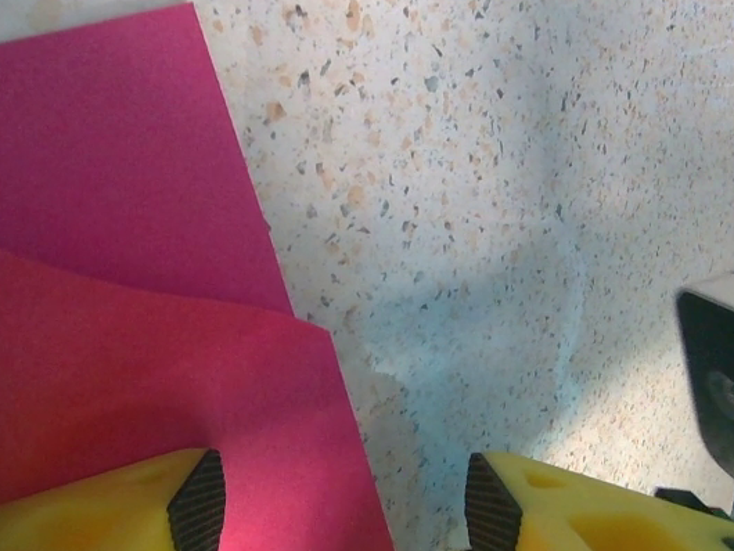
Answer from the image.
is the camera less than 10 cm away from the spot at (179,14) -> Yes
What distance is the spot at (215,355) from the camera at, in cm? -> 8.9 cm or so.
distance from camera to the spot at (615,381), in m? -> Somewhere near 0.233 m.
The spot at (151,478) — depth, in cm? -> The depth is 7.6 cm.
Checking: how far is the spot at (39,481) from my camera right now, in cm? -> It's 7.2 cm away.
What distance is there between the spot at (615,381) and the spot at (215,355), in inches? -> Estimated: 7.7 in.
